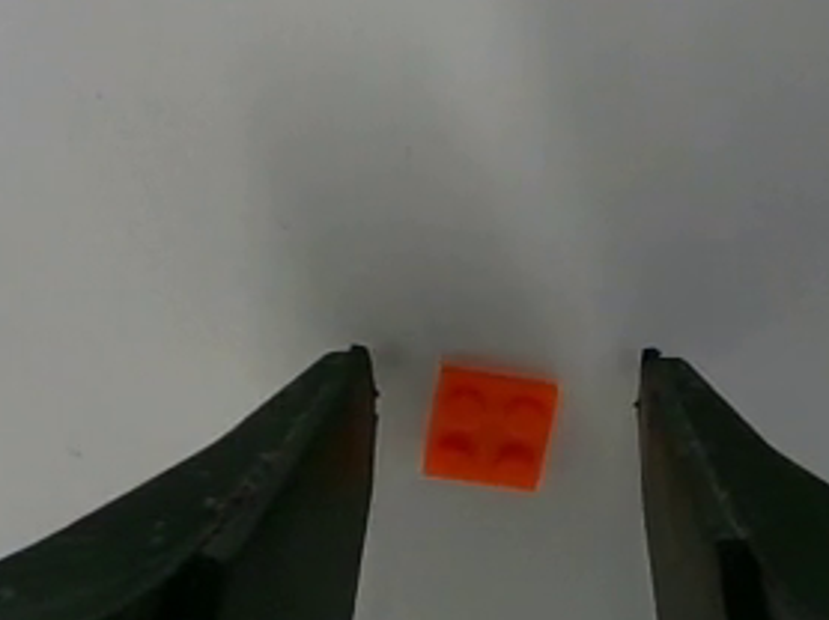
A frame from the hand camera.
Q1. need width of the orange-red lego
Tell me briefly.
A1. The orange-red lego measures 1.7 cm across.

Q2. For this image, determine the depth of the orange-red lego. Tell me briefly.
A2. From where the picture was taken, the orange-red lego is about 15.7 cm away.

